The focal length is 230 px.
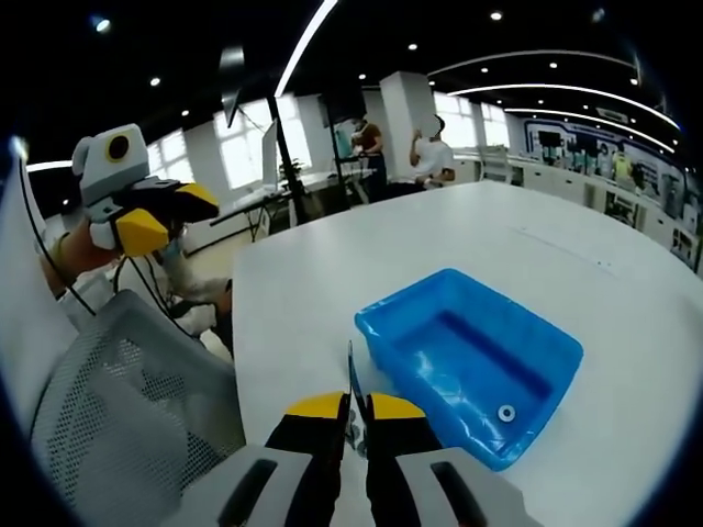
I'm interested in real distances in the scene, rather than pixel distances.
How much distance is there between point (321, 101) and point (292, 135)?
256.1cm

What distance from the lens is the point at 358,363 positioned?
21.8 centimetres

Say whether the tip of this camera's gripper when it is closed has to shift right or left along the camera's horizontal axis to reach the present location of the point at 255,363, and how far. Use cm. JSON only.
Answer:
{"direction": "left", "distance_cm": 11.7}

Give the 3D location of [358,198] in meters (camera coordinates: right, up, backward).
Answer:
(0.039, 0.899, -2.366)

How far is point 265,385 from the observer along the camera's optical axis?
208 millimetres

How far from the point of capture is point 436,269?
13.37 inches

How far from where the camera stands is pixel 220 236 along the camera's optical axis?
3.907 m

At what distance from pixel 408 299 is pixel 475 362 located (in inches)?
3.55

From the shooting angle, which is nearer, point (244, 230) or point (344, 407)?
point (344, 407)

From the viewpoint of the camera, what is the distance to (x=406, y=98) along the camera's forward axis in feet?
9.631

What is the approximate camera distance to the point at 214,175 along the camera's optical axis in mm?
3428

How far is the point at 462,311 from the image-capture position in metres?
0.227

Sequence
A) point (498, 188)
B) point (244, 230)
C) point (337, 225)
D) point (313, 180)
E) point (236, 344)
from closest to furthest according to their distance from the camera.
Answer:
point (236, 344) < point (337, 225) < point (498, 188) < point (313, 180) < point (244, 230)

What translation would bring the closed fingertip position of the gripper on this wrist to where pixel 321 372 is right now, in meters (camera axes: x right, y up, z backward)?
(-0.037, -0.028, -0.090)

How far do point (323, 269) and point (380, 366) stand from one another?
0.238 meters

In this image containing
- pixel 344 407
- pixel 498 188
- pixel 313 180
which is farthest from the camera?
pixel 313 180

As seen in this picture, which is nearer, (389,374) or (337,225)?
(389,374)

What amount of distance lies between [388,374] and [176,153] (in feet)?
16.372

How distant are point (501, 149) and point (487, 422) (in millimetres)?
3073

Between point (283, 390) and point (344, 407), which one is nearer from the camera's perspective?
point (344, 407)

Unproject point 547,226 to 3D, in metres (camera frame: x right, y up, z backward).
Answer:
(0.476, 0.138, -0.414)

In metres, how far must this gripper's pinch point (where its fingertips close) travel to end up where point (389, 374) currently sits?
0.071

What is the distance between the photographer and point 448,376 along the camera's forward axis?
0.594 feet

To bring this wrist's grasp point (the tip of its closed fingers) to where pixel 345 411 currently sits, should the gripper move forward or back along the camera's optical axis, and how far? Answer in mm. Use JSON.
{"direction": "back", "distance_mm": 41}

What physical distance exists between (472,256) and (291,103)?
4774mm

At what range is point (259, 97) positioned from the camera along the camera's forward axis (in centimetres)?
306.0

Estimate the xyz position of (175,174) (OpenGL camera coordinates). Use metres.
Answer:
(-3.390, 2.046, -3.033)
